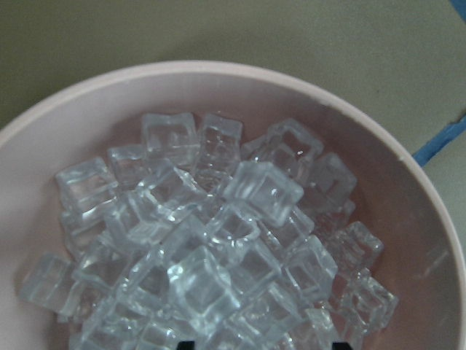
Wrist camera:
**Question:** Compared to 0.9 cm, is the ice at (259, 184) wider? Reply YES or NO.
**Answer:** YES

